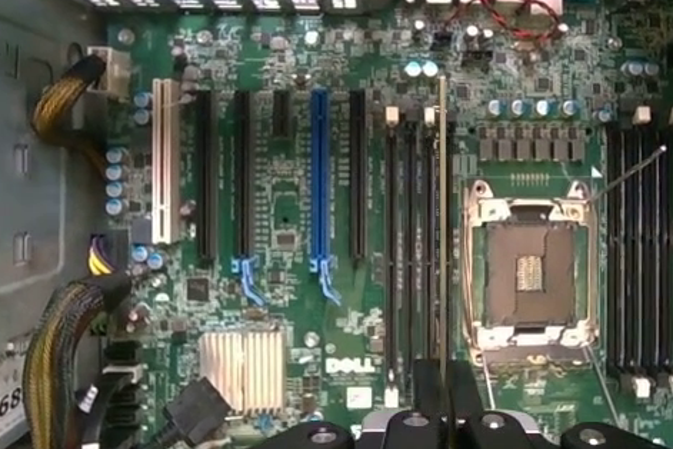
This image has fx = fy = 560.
Q: Teleop here, how wide is the CPU socket at [530, 250] so I can set the jaws, in mm? No need to be exact. Spell it out.
A: seventy-six millimetres
Q: What's the distance to the motherboard at [349, 200] from the camera position, in mm? No need to be exact. Spell it out.
A: three hundred eleven millimetres
Q: What's the depth of the CPU socket at [530, 250] in this frame, in mm? No need to be exact. Spell it out.
A: three hundred sixteen millimetres
Q: Compute the norm of the vector from the motherboard at [349, 200] to the CPU socket at [530, 250]. Measure in mm. No need to be exact. Spell it out.
A: one hundred six millimetres
